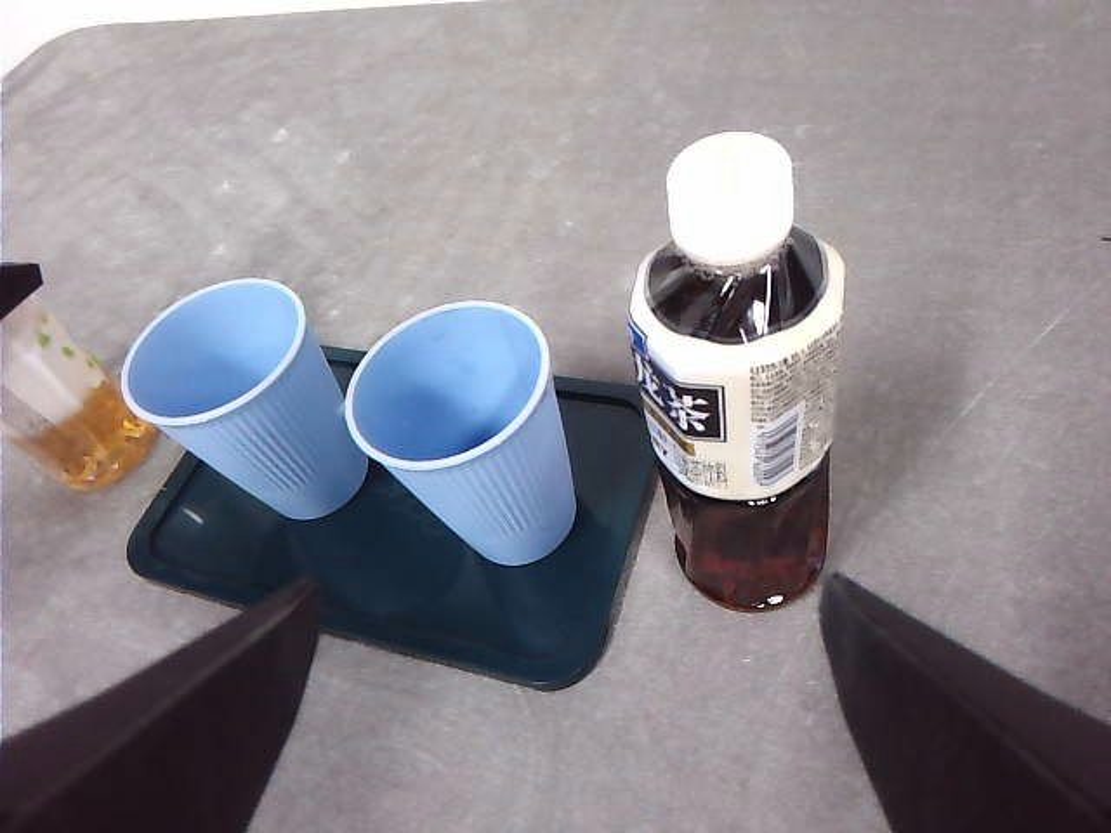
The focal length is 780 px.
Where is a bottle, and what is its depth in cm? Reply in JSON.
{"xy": [735, 308], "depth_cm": 20.5}
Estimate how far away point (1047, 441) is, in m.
0.356
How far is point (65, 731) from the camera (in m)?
0.078
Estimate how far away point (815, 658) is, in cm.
32.2
